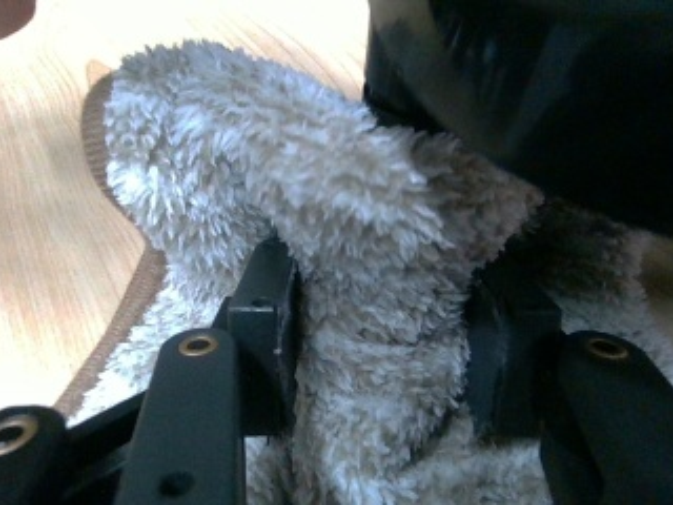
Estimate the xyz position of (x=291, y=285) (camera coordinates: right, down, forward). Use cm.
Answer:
(-0.8, 0.6, 8.2)

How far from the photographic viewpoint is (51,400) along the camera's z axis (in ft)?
0.343

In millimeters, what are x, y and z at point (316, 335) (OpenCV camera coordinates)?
(-4, 16, 87)

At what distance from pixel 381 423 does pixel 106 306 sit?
9.0 cm

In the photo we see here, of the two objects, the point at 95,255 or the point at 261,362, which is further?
the point at 95,255

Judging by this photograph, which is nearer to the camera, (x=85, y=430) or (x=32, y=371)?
(x=85, y=430)

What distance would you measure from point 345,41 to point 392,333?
195mm

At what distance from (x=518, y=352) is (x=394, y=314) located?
2.3cm

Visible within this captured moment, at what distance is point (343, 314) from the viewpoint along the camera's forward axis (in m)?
0.087

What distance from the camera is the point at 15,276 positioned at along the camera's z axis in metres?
0.136

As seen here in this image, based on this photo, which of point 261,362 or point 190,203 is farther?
point 190,203

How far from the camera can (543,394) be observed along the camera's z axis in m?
0.070

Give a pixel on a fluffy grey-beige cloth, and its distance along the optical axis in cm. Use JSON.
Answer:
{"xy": [303, 190], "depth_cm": 8.4}

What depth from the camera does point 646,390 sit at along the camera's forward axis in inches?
2.35

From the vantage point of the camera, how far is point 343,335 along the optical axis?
0.286 ft

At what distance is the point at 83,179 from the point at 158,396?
0.133m

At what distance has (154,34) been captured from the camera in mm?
232

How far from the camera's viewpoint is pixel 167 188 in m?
0.103
